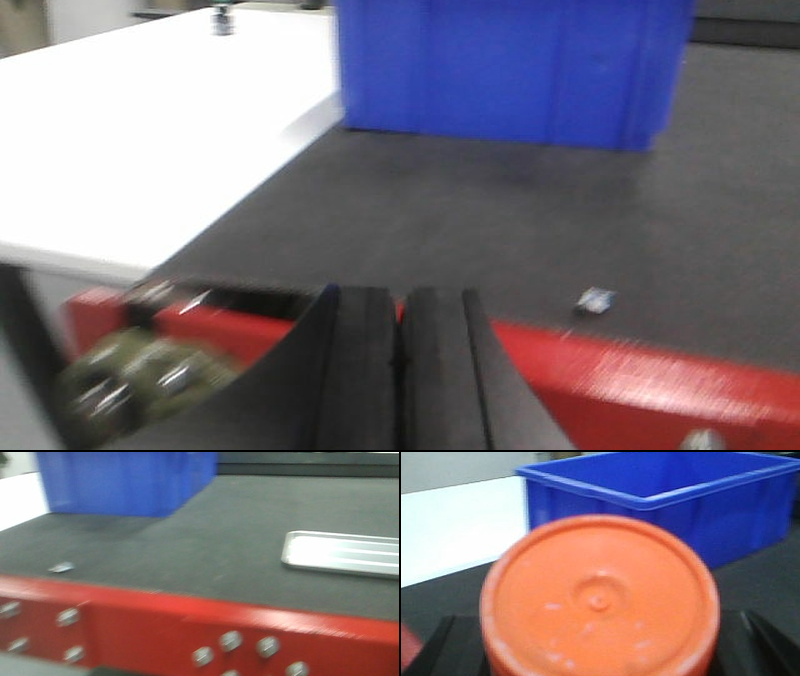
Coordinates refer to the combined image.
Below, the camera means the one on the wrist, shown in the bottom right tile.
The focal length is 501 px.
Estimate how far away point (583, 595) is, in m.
0.098
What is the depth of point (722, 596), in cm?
77.2
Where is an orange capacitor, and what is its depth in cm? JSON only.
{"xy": [601, 628], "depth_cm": 9.3}
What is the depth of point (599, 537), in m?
0.111
